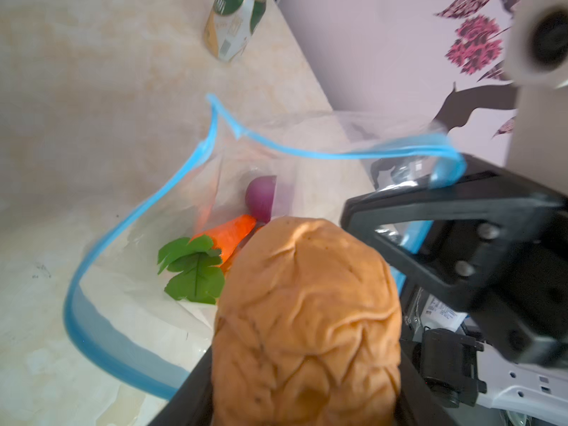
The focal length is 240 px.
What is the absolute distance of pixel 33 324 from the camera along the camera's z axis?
218 mm

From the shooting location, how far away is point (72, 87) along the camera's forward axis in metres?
0.275

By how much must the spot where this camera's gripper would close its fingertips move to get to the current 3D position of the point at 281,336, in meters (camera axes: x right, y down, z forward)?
(-0.006, -0.020, -0.038)

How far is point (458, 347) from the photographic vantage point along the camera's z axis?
33.2cm

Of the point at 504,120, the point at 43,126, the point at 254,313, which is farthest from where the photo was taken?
the point at 504,120

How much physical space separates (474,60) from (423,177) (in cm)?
48.6

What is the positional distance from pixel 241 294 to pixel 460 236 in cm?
11.3

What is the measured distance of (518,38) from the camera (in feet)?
0.316

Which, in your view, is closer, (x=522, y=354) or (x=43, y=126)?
(x=522, y=354)

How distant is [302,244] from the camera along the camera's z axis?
7.0 centimetres

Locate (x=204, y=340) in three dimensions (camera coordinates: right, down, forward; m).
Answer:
(-0.090, 0.137, 0.286)

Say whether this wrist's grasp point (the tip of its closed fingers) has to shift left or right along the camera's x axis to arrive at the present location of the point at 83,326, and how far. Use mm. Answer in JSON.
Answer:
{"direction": "left", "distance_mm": 185}

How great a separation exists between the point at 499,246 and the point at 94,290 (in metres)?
0.317

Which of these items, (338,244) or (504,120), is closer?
(338,244)

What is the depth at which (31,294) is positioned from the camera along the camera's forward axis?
221 mm

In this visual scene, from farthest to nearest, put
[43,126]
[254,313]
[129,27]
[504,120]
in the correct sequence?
[504,120] > [129,27] > [43,126] > [254,313]

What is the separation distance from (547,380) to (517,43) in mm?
386

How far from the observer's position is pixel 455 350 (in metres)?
0.332

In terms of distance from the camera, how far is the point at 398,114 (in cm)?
53.4

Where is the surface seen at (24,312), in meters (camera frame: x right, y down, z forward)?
(-0.216, 0.077, 0.216)

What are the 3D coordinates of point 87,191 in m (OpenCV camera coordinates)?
(-0.203, -0.021, 0.259)

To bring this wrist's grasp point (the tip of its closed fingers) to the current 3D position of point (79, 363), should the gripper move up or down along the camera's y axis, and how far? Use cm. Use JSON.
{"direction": "down", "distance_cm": 7.7}

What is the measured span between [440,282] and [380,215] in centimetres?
4.8

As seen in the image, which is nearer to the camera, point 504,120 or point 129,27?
point 129,27

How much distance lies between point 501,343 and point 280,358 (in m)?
0.116

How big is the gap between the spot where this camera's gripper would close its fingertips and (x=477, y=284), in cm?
9.4

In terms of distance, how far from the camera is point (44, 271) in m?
0.228
